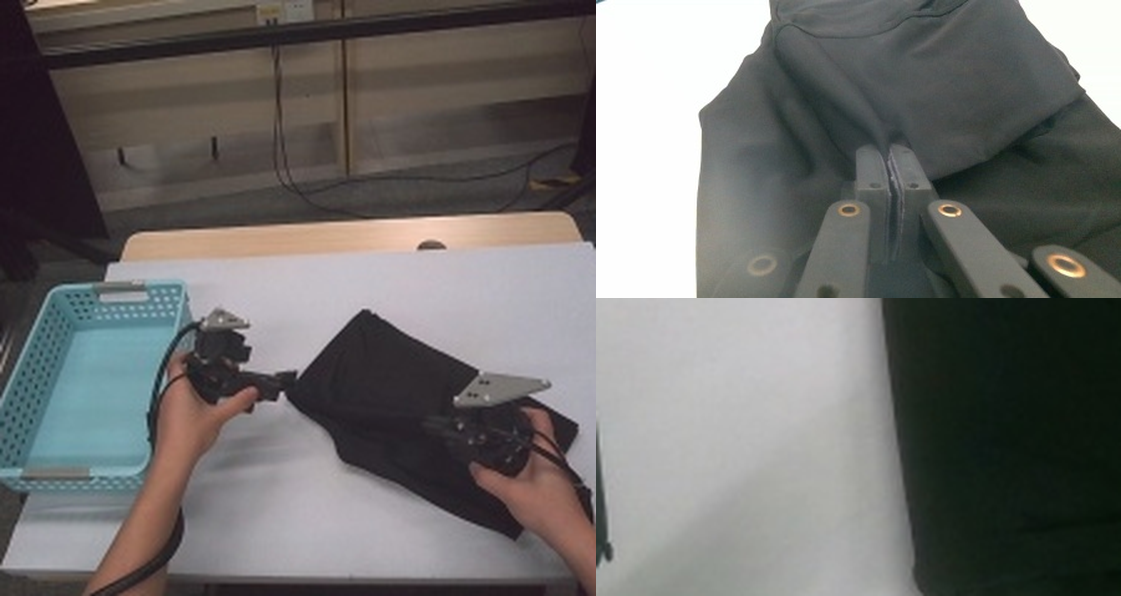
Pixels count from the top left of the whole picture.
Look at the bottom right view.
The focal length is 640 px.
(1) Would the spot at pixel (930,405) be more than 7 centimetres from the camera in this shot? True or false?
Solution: True.
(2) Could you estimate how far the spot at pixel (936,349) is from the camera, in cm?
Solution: 18.6 centimetres.
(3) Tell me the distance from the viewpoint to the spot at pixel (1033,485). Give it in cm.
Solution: 17.5 centimetres.
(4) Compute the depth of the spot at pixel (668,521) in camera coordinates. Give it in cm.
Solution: 14.3 centimetres.
